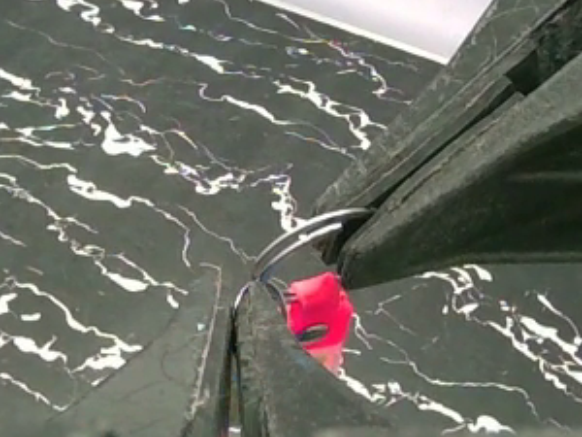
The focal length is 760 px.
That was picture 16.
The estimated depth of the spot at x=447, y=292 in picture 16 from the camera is 20.4 inches.
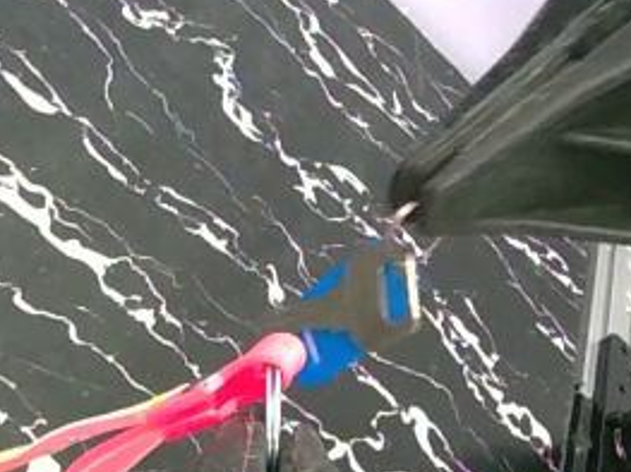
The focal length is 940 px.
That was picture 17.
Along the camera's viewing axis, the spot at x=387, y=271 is 8.1 inches out.
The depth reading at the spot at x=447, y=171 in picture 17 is 7.8 inches.
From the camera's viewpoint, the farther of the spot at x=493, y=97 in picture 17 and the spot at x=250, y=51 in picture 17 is the spot at x=250, y=51 in picture 17.
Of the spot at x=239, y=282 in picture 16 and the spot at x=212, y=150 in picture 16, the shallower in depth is the spot at x=239, y=282 in picture 16.
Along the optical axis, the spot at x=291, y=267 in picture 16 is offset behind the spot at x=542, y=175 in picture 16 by 14.4 inches.
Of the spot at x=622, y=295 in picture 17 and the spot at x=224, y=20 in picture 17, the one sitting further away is the spot at x=622, y=295 in picture 17.
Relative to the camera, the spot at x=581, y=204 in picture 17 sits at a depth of 8.9 inches.
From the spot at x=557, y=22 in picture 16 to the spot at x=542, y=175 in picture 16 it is 1.1 inches.
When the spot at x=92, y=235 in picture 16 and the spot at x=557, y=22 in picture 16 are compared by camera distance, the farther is the spot at x=92, y=235 in picture 16.
